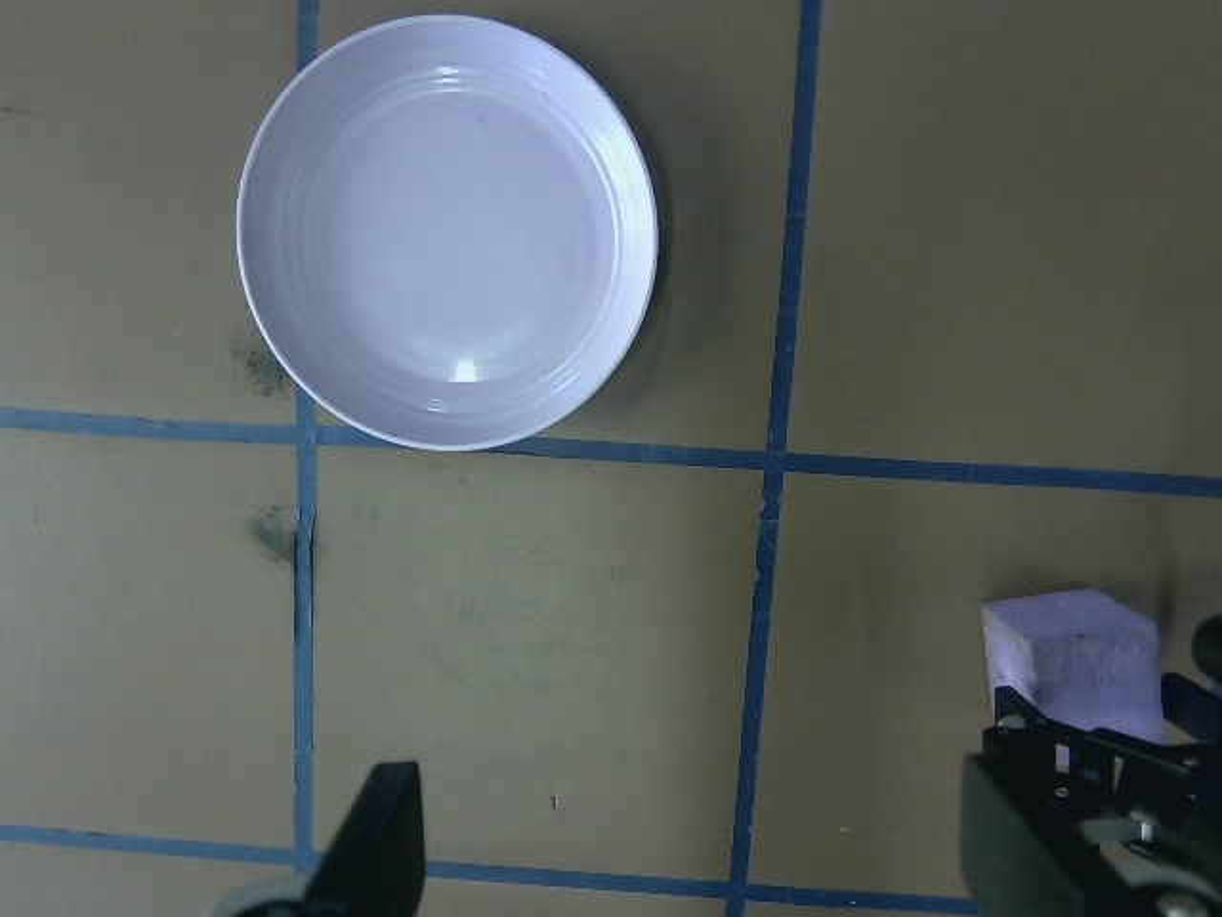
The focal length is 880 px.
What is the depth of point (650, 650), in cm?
46.4
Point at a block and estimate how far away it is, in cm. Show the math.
Pixel: (1075, 650)
Endpoints: (989, 677), (1157, 663)
Size in the image = √((1157 − 989)² + (677 − 663)²) = 169 px
True size ≈ 7.6 cm
Distance from the camera = focal length × true size / size in the image = 880 × 7.6 / 169 = 39.6 cm
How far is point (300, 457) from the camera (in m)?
0.46
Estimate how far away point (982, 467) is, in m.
0.44
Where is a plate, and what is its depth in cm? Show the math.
Pixel: (447, 214)
Endpoints: (237, 233), (657, 233)
Size in the image = 657 − 237 = 420 px
True size ≈ 19.8 cm
Distance from the camera = focal length × true size / size in the image = 880 × 19.8 / 420 = 41.5 cm
